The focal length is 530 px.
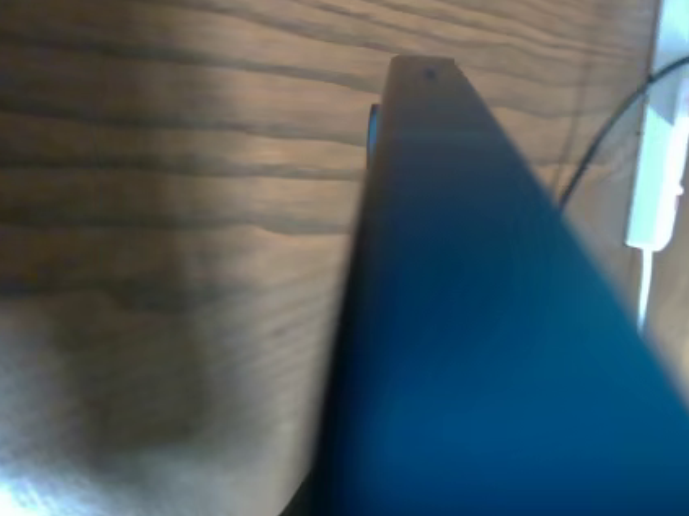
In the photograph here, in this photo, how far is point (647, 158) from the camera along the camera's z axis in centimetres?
39.4

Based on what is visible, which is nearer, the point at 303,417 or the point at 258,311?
the point at 258,311

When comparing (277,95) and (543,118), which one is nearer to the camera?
(277,95)

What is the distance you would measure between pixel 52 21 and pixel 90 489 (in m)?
0.107

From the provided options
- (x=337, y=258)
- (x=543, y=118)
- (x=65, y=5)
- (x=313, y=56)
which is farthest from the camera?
(x=543, y=118)

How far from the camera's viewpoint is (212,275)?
0.487 ft

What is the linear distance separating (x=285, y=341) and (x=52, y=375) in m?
0.066

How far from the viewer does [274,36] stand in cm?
14.5

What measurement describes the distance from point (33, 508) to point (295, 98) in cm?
12.1

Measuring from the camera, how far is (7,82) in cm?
10.7

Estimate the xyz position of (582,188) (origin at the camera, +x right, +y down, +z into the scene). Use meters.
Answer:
(0.156, -0.046, 0.331)

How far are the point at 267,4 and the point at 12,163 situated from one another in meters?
0.073

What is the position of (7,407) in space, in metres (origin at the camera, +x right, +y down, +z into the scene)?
(-0.071, 0.032, 0.120)

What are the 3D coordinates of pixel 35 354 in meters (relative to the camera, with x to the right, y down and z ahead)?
(-0.066, 0.021, 0.122)

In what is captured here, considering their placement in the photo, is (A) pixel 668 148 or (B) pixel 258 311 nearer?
(B) pixel 258 311

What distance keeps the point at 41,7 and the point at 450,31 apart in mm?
139

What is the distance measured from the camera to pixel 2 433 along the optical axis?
121 millimetres

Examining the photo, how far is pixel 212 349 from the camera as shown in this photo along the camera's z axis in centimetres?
15.4

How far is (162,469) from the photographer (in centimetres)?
15.1

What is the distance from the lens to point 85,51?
115 millimetres

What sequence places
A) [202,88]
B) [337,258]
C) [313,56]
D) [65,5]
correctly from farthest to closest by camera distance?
1. [337,258]
2. [313,56]
3. [202,88]
4. [65,5]

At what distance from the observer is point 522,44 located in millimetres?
238

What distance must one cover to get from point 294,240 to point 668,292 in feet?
1.999
